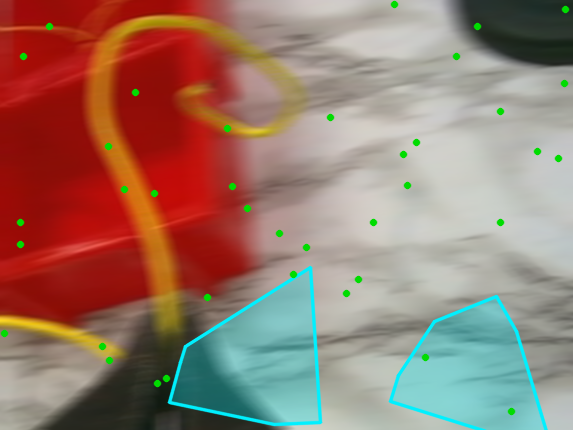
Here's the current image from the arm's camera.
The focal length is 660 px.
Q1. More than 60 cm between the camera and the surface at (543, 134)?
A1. nope

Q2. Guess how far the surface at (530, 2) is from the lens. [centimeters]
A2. 35.9 cm

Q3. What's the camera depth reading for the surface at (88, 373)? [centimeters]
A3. 35.4 cm

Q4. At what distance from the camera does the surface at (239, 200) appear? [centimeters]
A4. 34.8 cm

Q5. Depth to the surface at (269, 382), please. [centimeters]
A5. 31.9 cm

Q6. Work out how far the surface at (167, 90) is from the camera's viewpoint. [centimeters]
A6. 36.7 cm

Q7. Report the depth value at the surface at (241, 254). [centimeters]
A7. 33.3 cm

